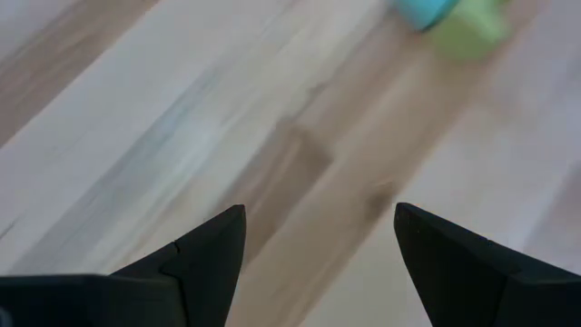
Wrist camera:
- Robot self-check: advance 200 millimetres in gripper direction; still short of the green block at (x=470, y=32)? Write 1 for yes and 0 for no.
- 0
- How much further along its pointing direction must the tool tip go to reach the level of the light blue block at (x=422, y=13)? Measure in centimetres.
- 9.8 centimetres.
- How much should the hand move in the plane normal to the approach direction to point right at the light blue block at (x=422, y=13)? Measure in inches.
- Right 2.6 inches / up 3.2 inches.
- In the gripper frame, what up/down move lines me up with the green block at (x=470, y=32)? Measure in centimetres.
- Up 7.0 centimetres.
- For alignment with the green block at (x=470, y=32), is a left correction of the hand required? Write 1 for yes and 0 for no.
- 0
